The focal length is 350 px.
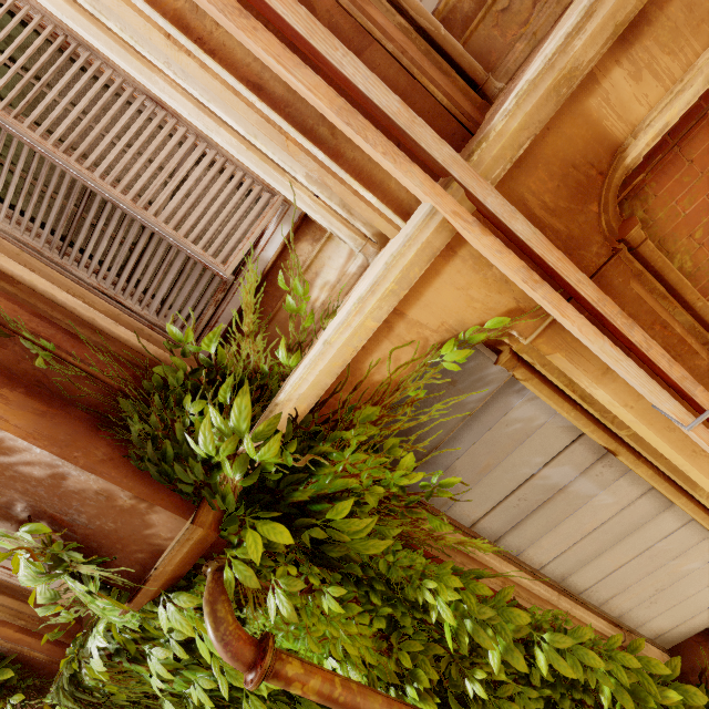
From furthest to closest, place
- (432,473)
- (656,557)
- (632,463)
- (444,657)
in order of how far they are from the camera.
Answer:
(656,557) → (444,657) → (632,463) → (432,473)

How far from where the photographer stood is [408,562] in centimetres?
253

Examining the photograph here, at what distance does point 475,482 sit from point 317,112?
2.58 meters

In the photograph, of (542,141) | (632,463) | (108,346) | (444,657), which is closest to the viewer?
(542,141)

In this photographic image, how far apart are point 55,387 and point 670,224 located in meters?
3.86

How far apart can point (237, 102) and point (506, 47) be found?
4.18 ft

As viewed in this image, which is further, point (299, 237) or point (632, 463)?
point (632, 463)

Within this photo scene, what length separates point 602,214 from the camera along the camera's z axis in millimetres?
1829

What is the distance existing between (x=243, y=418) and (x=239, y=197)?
119 cm

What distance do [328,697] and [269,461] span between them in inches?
57.2

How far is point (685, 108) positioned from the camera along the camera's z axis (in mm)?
1768

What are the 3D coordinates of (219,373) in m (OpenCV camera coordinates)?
(-0.79, 0.11, 2.09)

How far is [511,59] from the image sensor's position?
1.64 m

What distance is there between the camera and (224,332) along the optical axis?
223cm

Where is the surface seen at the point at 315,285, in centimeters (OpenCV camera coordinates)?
(-24, -42, 213)

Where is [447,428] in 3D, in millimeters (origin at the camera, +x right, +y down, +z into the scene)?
(623, 496, 2389)

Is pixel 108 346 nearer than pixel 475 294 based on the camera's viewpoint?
No

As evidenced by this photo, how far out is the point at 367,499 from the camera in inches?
91.3

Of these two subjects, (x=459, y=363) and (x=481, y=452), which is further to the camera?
(x=481, y=452)

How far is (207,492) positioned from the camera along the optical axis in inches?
84.4

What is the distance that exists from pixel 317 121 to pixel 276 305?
1008 millimetres

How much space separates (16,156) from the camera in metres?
2.05

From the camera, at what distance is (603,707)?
3275mm
